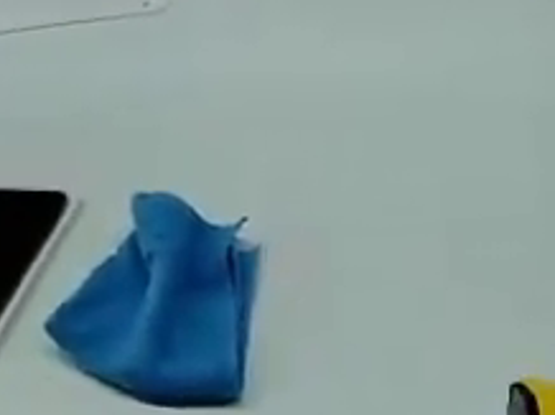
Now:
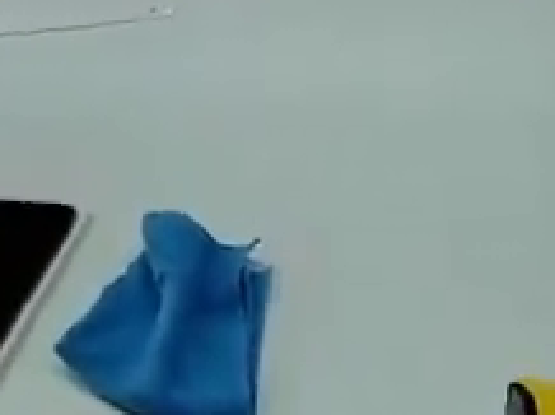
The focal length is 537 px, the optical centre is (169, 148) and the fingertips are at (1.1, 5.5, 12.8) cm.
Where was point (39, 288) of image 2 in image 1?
[30, 273]
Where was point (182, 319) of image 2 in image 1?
[171, 294]
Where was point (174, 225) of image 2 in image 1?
[163, 205]
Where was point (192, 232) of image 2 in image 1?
[180, 212]
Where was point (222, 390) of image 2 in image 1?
[210, 363]
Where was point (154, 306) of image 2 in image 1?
[143, 283]
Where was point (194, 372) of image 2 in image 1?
[183, 347]
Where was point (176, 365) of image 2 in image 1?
[165, 340]
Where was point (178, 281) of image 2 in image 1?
[167, 258]
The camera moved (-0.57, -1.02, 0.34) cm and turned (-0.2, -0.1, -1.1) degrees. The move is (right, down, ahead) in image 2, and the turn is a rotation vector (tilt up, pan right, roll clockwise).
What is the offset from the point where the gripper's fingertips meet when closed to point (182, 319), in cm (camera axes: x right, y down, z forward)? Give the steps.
Same point in image 1: (171, 294)
Lens distortion: too large to triangulate
Depth ~ 22.7 cm
Right of the camera ~ 0.6 cm
Down from the camera ~ 7.5 cm
Offset = (right, down, depth) - fingertips = (0.6, 7.5, 22.7) - (1.1, 5.5, 12.8) = (-0.5, 2.0, 9.9) cm
Between the fingers? no
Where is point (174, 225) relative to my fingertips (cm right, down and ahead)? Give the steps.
Same point in image 1: (163, 205)
Lens distortion: small
With the camera's turn undone = (163, 205) rotated by (0.2, 0.1, 1.1) degrees = (163, 203)
Parallax in y = 203 - 225 = -22 px
Pixels from centre = 203 - 148 = 55 px
Depth = (focal length * move down - pixels from centre * move ahead) / parallax = (537 * (-1.02) - 55 * 0.34) / (-22) = (-547.74 - 18.7) / (-22) = -566.44 / (-22) = 25.7 cm
Right of the camera = (x - centre x) * depth / focal length = (174 - 169) * 25.7 / 537 = 0.2 cm
Down from the camera = (y - centre y) * depth / focal length = (225 - 148) * 25.7 / 537 = 3.7 cm
Offset = (right, down, depth) - fingertips = (0.2, 3.7, 25.7) - (1.1, 5.5, 12.8) = (-0.9, -1.8, 12.9) cm
Between the fingers? no
